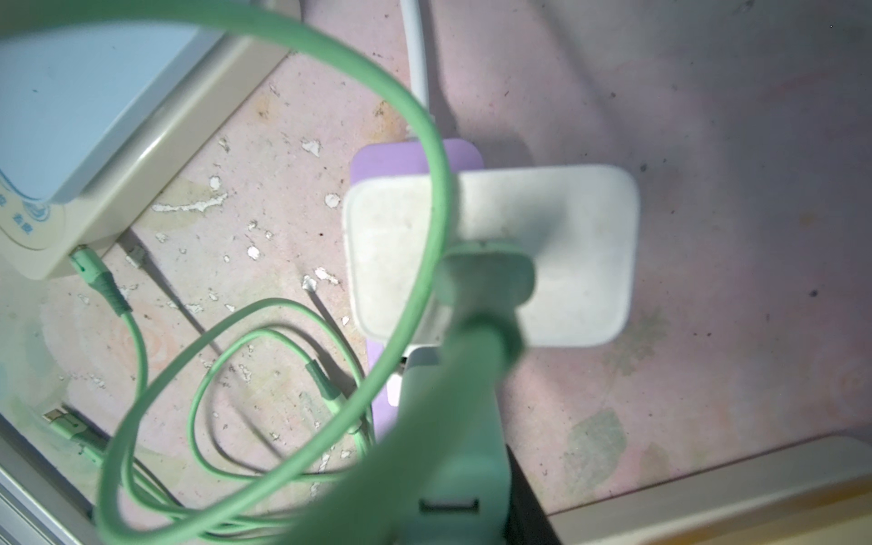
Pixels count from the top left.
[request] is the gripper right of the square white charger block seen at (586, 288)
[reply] no
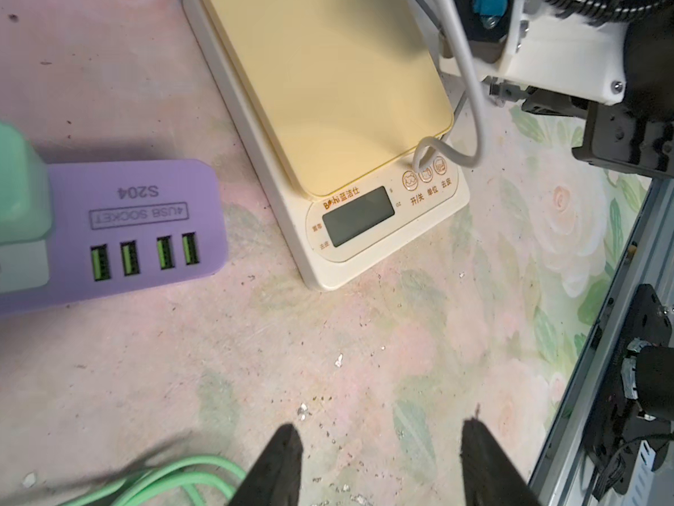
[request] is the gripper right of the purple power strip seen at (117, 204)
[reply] yes
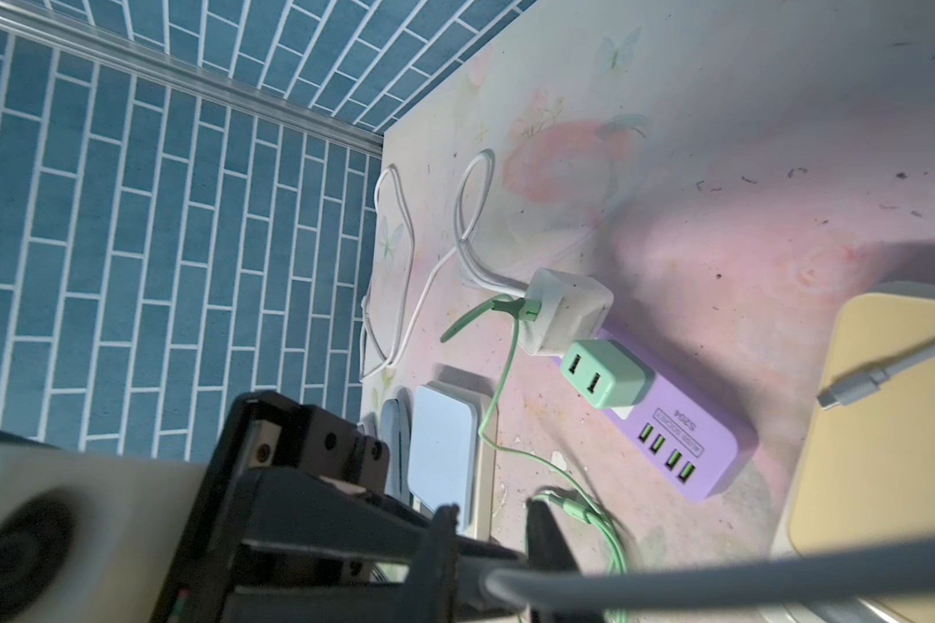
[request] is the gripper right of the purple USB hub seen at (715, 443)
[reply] no
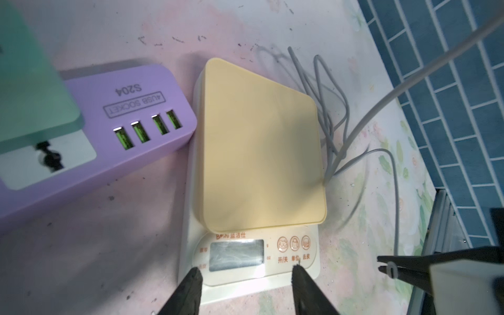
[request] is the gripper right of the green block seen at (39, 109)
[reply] yes
